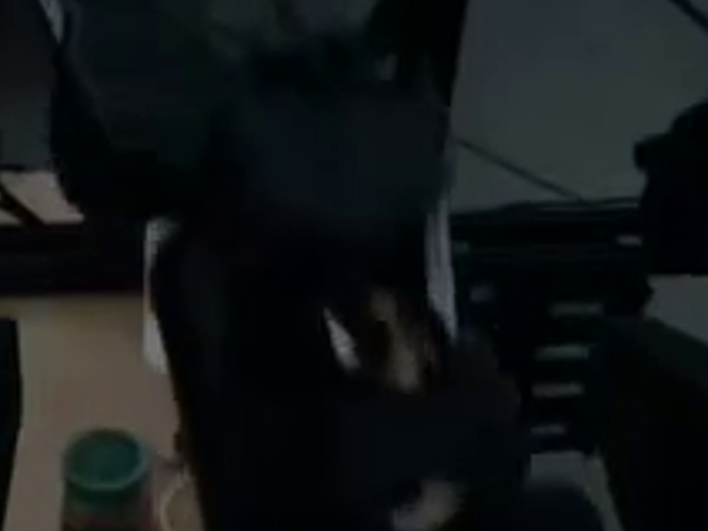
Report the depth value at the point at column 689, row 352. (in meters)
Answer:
0.100 m
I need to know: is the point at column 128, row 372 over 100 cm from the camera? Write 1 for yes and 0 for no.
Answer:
0
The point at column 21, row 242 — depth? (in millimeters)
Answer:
840 mm
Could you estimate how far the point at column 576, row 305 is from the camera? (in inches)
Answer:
35.9 in
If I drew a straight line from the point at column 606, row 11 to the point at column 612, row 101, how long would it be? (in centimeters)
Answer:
64.7 cm
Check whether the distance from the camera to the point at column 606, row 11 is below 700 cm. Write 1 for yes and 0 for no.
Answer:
1
